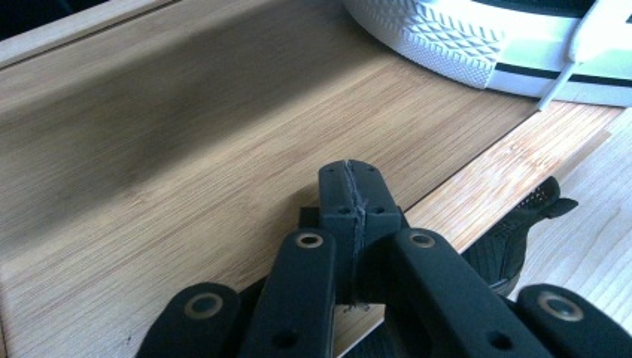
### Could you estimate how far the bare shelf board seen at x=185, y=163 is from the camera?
Approx. 5.1 inches

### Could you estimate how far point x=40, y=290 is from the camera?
Approx. 4.1 inches

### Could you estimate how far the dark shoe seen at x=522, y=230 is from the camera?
Approx. 7.3 inches

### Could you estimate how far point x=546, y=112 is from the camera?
Approx. 5.0 inches

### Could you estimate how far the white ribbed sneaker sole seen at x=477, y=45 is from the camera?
Approx. 4.9 inches

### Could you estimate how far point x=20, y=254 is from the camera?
Approx. 4.4 inches

